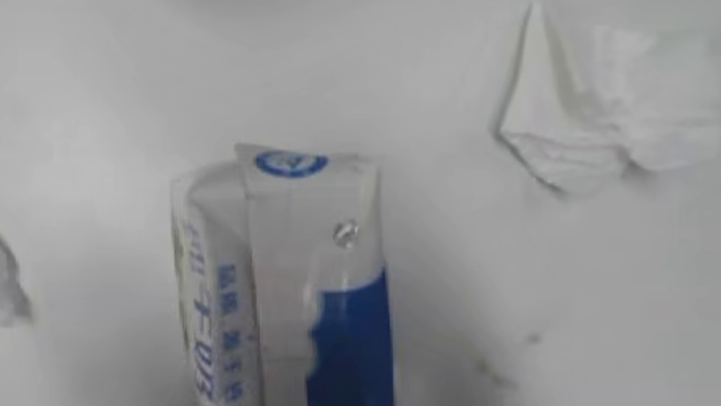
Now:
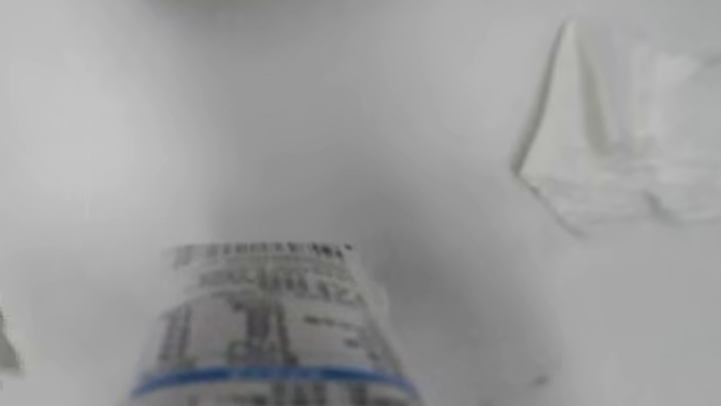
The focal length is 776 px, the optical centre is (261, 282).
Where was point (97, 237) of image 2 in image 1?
[108, 191]
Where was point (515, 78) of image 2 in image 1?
[492, 51]
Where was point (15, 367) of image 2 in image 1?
[28, 316]
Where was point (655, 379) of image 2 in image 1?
[638, 343]
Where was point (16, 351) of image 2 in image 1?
[30, 302]
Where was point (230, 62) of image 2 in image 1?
[234, 31]
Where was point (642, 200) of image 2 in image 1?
[613, 158]
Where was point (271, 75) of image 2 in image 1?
[271, 44]
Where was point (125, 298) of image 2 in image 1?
[133, 251]
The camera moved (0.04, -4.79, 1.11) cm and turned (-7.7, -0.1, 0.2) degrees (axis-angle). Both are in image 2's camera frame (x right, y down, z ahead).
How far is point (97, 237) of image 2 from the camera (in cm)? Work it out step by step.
Same point in image 1: (108, 191)
Lens distortion: small
Without the rotation = (108, 191) rotated by (7.7, 0.1, -0.2) degrees = (105, 84)
Parallax in y = 84 - 237 = -153 px
Pixels from centre = 84 - 282 = -198 px
Depth = (focal length * move down - pixels from centre * move ahead) / parallax = (776 * (-4.79) - (-198) * 1.11) / (-153) = (-3717.04 - (-219.78)) / (-153) = -3497.26 / (-153) = 22.9 cm
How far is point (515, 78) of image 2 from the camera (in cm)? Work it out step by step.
Same point in image 1: (492, 51)
Lens distortion: small
Without the rotation = (492, 51) rotated by (7.7, 0.1, -0.2) degrees = (504, -69)
Parallax in y = -69 - 78 = -147 px
Pixels from centre = -69 - 282 = -351 px
Depth = (focal length * move down - pixels from centre * move ahead) / parallax = (776 * (-4.79) - (-351) * 1.11) / (-147) = (-3717.04 - (-389.61)) / (-147) = -3327.43 / (-147) = 22.6 cm
